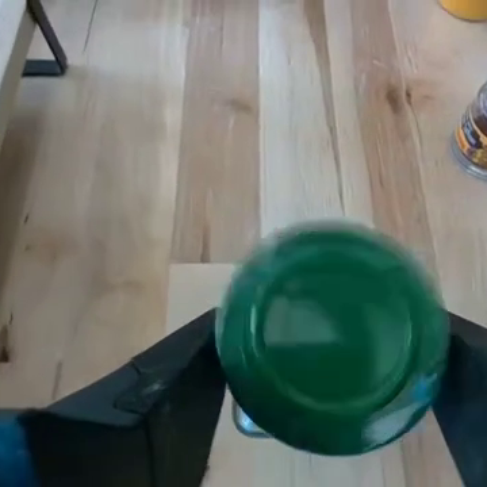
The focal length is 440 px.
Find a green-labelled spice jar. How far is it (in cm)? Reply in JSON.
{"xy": [333, 329], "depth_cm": 7.9}
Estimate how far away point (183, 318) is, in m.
0.20
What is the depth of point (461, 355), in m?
0.08
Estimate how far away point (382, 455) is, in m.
0.18
